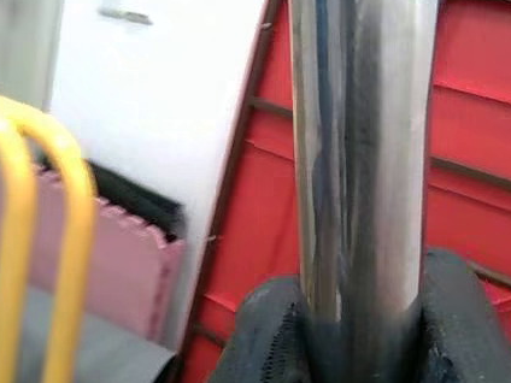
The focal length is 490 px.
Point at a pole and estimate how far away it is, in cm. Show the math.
Position in the image: (382, 134)
Endpoints: (301, 254), (421, 254)
Size in the image = 421 - 301 = 120 px
Actual size ~ 1.6 cm
Depth = focal length * actual size / size in the image = 490 * 1.6 / 120 = 6.5 cm
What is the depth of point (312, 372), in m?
0.07
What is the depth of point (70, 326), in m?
0.70
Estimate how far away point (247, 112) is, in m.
0.82
